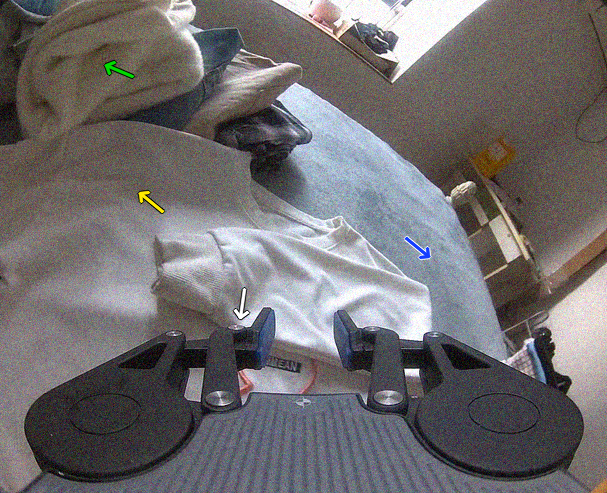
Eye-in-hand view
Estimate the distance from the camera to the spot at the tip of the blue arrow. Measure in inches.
24.1 inches

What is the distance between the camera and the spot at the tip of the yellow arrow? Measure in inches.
9.7 inches

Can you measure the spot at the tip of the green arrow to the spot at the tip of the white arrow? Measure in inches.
11.3 inches

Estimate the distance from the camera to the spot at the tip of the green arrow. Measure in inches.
7.4 inches

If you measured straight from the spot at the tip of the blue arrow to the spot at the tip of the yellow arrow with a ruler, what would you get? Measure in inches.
22.9 inches

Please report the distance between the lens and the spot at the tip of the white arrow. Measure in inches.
9.4 inches

